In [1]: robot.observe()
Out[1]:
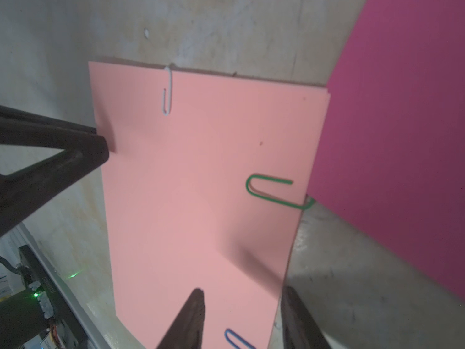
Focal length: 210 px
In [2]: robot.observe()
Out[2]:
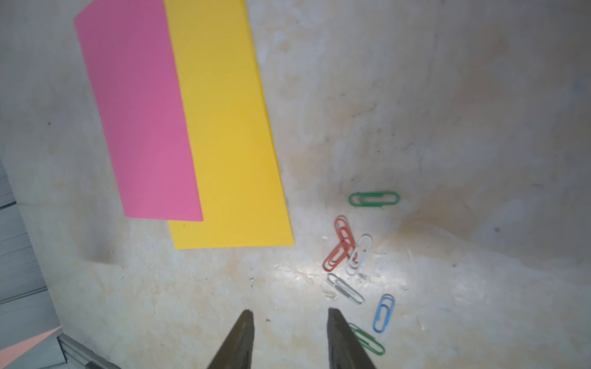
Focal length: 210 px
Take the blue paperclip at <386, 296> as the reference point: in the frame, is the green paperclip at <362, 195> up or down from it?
up
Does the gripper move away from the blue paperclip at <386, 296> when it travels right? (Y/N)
N
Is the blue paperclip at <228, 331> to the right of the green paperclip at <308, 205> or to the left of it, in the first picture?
left
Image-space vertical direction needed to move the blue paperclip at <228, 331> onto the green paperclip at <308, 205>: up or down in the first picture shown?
up
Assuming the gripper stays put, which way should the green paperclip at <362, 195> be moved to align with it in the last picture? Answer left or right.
left
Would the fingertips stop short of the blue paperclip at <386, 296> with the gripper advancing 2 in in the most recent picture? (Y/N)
N
